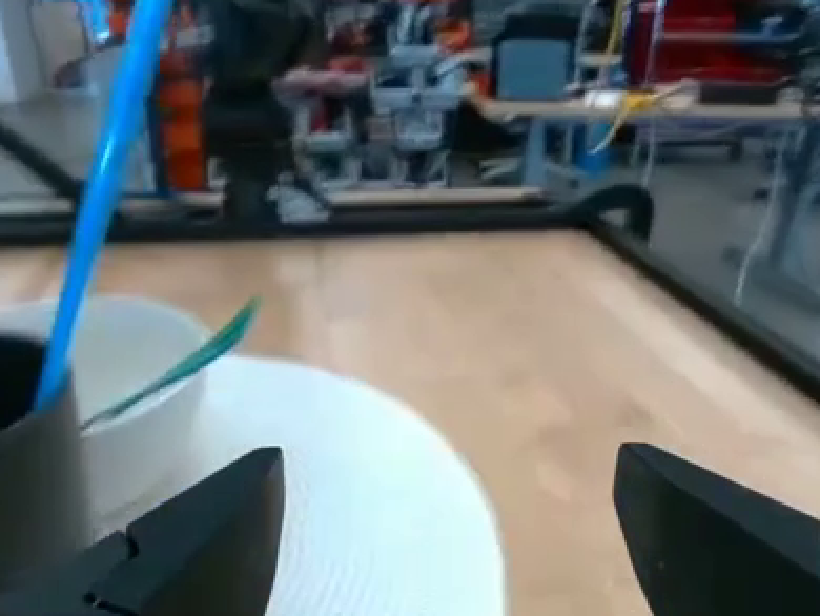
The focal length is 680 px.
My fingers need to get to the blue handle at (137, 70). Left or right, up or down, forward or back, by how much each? Left: 6.8 cm, then up: 6.2 cm, then forward: 7.5 cm
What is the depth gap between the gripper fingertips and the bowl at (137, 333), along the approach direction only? Roughly 25.7 cm
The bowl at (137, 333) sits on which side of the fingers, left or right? Left
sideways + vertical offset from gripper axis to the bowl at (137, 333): Left: 14.5 cm, then down: 6.4 cm
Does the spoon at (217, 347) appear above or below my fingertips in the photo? Above
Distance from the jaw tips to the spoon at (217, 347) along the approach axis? Roughly 19.9 cm
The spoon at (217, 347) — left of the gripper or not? Yes
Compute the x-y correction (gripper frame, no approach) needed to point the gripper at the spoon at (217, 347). Left: 8.7 cm, then down: 5.2 cm
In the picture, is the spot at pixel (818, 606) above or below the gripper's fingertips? Below
